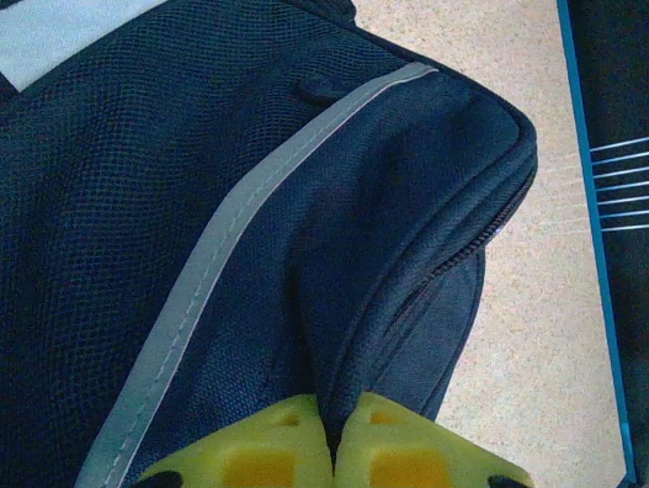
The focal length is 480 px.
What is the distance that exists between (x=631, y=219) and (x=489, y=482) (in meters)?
0.690

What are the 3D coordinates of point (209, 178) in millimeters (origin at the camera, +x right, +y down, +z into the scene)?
(-34, -19, 141)

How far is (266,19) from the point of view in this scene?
0.573 feet

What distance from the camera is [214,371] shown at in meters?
0.116

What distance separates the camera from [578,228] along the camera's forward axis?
0.591m

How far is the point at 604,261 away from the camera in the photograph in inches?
25.81

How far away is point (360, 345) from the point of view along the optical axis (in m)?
0.082

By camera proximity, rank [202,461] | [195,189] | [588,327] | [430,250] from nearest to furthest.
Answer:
[202,461] < [430,250] < [195,189] < [588,327]

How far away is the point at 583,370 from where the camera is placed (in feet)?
1.865

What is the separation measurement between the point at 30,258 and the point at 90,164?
3.0 cm

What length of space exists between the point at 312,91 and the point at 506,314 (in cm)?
38.0

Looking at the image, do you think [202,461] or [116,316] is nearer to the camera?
[202,461]

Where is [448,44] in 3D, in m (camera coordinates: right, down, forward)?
(0.114, -0.182, 0.437)

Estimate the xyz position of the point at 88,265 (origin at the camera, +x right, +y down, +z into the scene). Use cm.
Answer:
(-6.1, 0.6, 12.3)

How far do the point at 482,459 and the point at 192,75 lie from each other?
143mm

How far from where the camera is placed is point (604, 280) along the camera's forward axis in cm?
65.3

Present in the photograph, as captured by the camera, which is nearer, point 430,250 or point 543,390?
point 430,250

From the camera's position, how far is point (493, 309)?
449 millimetres

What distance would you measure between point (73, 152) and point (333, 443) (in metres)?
0.110

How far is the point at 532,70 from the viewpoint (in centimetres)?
54.4

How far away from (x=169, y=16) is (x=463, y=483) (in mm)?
164

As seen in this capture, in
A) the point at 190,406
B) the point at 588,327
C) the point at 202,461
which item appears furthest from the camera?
the point at 588,327
